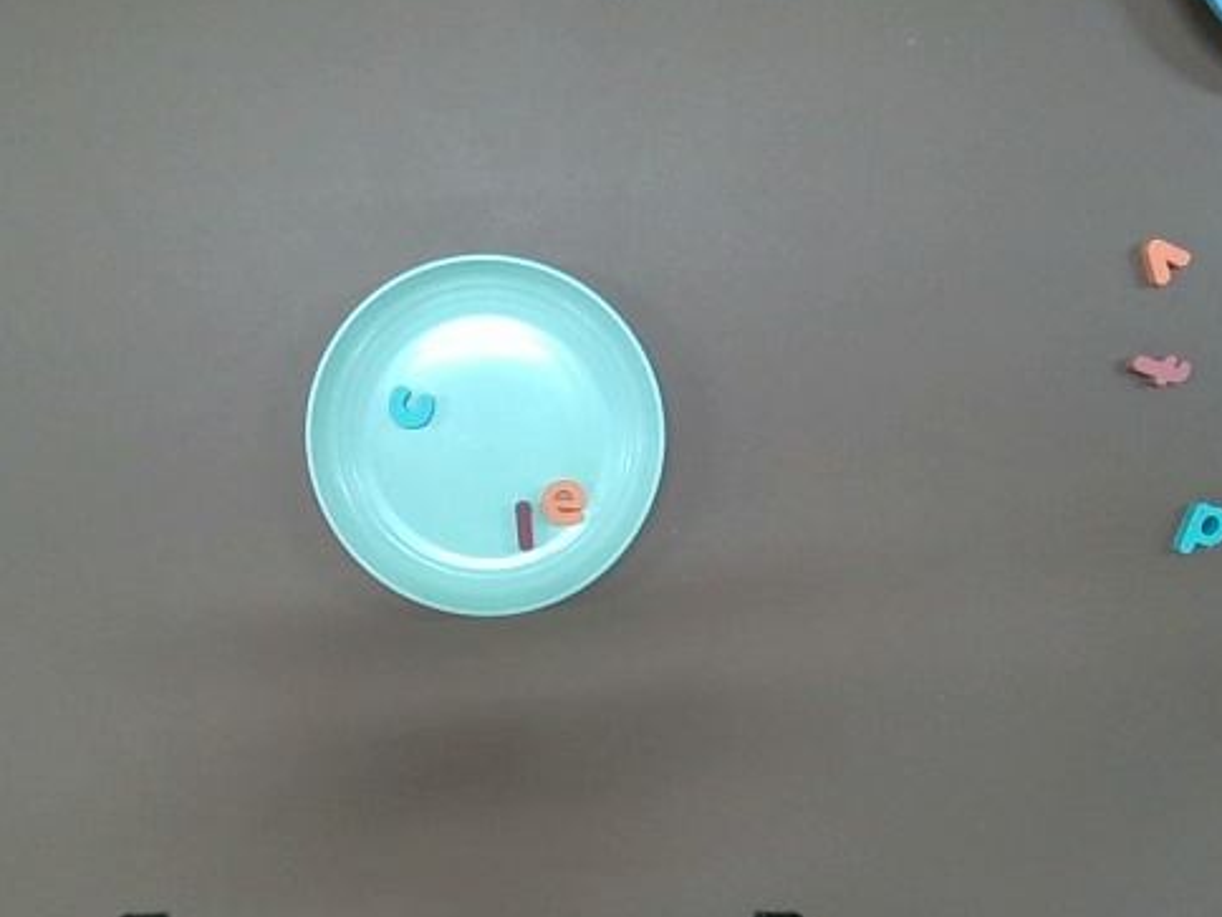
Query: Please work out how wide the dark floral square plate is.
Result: not in this picture
Query: Locate the green plate with one point.
Result: (473, 337)
